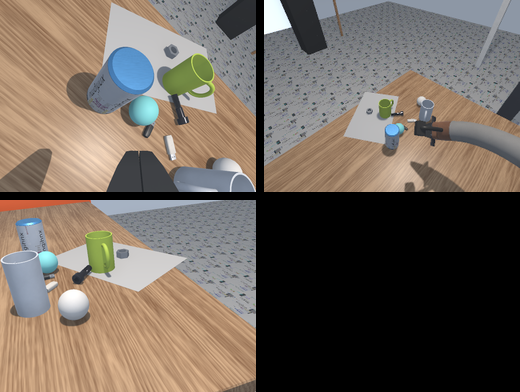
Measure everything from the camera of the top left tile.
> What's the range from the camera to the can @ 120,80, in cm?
It's roughly 17.5 centimeters from the lens.
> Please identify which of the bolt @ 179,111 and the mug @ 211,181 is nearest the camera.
It looks like the mug is nearer.
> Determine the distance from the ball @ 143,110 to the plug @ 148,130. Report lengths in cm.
~6.1 centimeters
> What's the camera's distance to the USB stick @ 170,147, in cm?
31.4 centimeters from the camera.
